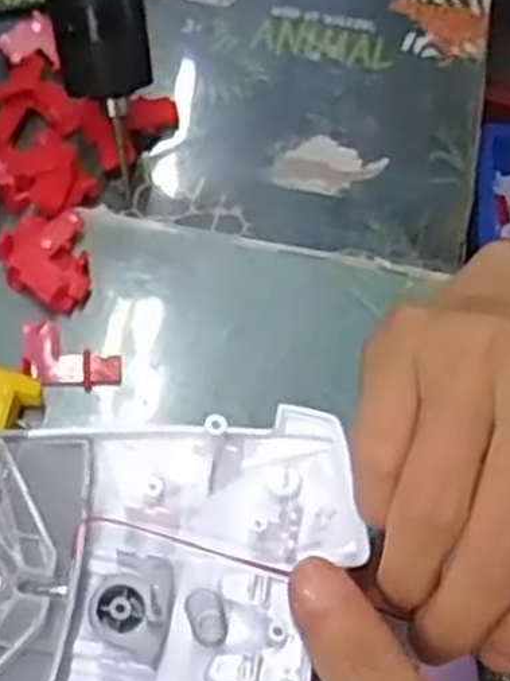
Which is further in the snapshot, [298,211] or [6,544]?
[298,211]

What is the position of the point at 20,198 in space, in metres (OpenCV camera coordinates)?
(-0.090, -0.055, 0.369)

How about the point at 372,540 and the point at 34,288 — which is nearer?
the point at 372,540

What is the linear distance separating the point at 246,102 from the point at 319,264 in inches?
3.16

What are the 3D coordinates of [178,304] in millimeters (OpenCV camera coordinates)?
(-30, -13, 369)

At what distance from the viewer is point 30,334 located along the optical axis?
1.148ft

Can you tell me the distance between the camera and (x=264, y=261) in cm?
37.9

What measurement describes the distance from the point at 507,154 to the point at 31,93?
78.2 centimetres

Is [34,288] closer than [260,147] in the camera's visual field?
Yes

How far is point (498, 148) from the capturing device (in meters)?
1.066

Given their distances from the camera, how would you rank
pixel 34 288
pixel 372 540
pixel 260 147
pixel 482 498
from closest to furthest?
pixel 482 498 → pixel 372 540 → pixel 34 288 → pixel 260 147

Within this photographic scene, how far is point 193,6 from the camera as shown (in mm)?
426

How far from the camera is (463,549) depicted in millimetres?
211

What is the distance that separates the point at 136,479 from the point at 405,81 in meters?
0.250

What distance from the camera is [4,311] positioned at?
0.359m

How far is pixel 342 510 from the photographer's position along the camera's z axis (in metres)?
0.243

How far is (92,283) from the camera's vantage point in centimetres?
36.6

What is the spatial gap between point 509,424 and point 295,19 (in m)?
0.264

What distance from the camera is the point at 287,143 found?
0.401 m

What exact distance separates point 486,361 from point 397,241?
17.1cm

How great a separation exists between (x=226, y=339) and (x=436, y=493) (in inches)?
6.55

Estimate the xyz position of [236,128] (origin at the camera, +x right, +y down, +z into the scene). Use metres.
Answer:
(-0.008, -0.086, 0.402)

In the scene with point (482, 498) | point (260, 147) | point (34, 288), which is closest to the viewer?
point (482, 498)
